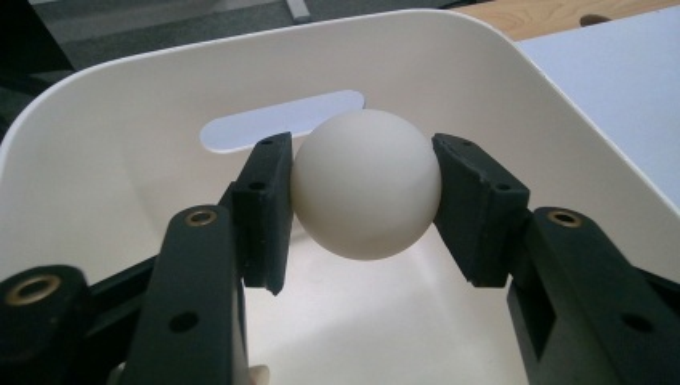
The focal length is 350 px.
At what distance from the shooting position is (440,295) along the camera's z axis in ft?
0.736

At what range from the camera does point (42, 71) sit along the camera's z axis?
1091mm

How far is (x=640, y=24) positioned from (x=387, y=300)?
0.452 meters

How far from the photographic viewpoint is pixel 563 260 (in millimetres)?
65

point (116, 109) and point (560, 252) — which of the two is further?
point (116, 109)

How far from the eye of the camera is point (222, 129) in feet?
0.955

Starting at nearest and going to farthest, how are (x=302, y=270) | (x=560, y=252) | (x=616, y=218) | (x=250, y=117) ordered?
(x=560, y=252) < (x=616, y=218) < (x=302, y=270) < (x=250, y=117)

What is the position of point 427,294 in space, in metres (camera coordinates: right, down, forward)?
(0.057, 0.066, 0.226)

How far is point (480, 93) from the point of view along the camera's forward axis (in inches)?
6.15

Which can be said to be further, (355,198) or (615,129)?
(615,129)

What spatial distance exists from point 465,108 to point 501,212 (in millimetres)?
98

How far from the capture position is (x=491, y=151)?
162 millimetres

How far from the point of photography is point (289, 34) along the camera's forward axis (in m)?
0.137

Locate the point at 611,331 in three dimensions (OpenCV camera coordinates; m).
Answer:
(0.041, 0.021, 0.053)

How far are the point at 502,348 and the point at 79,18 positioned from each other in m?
1.833

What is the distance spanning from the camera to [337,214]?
0.323 ft

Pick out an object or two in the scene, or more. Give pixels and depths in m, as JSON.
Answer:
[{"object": "ball", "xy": [366, 194], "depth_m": 0.097}]

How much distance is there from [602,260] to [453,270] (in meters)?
0.170
